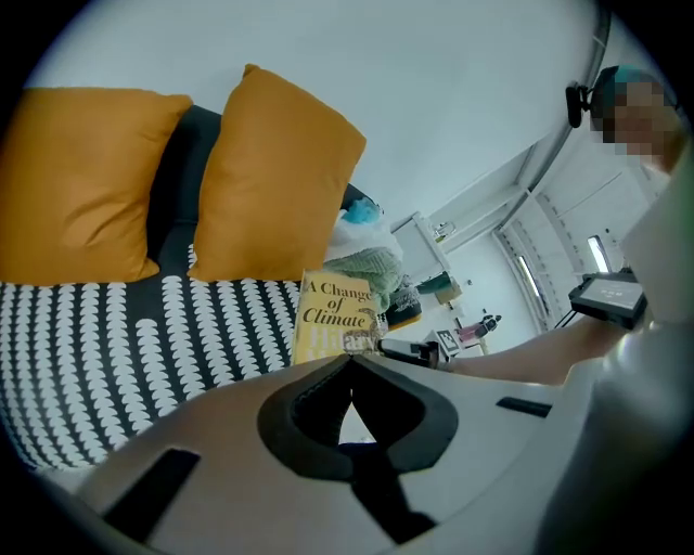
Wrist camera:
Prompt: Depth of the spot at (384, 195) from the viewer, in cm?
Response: 74.7 centimeters

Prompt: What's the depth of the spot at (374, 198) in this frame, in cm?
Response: 74.4 centimeters

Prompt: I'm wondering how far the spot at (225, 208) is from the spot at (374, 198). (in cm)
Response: 65.9 centimeters

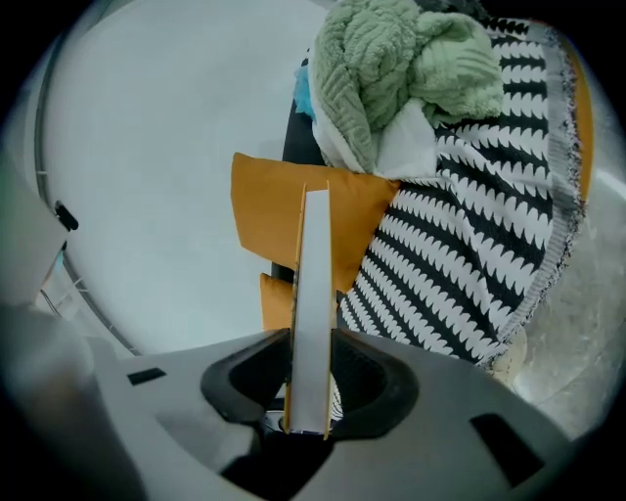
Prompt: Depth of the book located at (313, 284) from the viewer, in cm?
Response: 12.1 centimeters

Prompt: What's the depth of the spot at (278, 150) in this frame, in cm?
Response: 41.9 centimeters

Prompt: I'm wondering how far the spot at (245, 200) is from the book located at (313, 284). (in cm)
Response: 39.2 centimeters

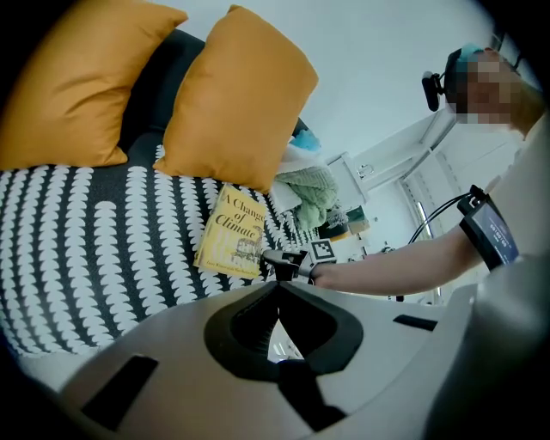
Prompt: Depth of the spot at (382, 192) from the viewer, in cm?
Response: 314.6 centimeters

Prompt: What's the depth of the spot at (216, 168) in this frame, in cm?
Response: 32.0 centimeters

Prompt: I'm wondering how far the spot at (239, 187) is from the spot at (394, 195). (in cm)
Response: 450.1 centimeters

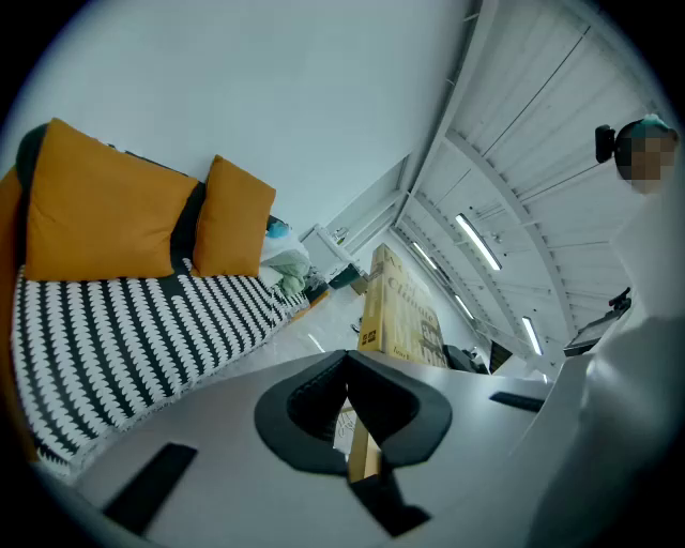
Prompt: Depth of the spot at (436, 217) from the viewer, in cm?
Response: 290.5 centimeters

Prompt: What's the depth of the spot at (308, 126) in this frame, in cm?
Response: 61.0 centimeters

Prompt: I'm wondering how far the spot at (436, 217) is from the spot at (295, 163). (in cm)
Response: 306.1 centimeters

